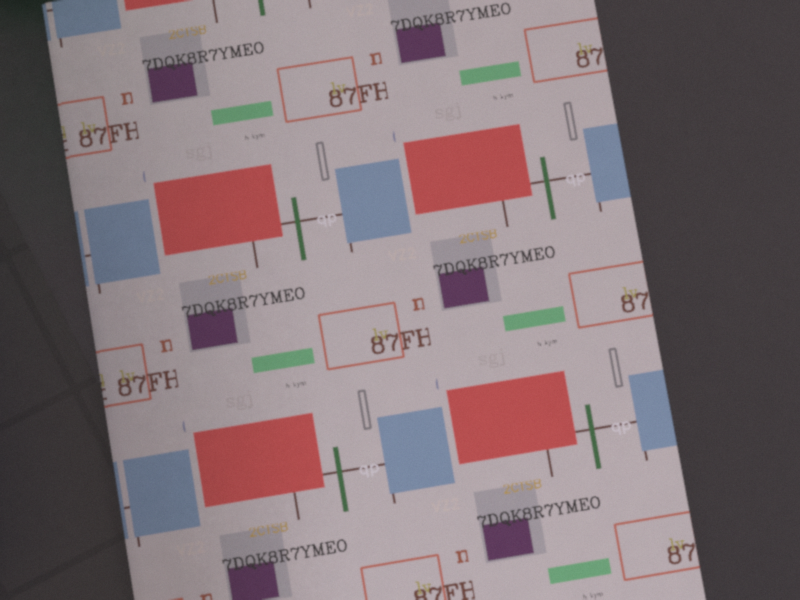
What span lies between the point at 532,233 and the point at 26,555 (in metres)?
0.16

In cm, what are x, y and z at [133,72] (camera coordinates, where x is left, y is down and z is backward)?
(7.2, -6.1, -63.9)

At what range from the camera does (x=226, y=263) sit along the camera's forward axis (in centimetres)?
63.3

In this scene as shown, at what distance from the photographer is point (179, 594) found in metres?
0.62

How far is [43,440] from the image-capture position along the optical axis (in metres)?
0.64

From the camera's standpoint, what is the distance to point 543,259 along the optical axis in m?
0.64

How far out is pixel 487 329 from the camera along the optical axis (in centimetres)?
63.3

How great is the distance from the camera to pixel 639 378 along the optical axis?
63.2cm

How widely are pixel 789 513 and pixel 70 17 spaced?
0.24m

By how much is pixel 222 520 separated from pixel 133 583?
1.11 inches

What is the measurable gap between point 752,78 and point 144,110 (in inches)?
6.62

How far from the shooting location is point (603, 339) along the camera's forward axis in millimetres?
634

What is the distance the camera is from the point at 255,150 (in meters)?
0.64

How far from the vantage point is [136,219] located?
634 mm

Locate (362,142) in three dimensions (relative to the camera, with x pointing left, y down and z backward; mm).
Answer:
(10, -42, -639)

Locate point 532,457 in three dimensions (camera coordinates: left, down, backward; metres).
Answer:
(-0.035, 0.042, -0.629)

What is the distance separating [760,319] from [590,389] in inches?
2.17

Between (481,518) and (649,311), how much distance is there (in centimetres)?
7.1
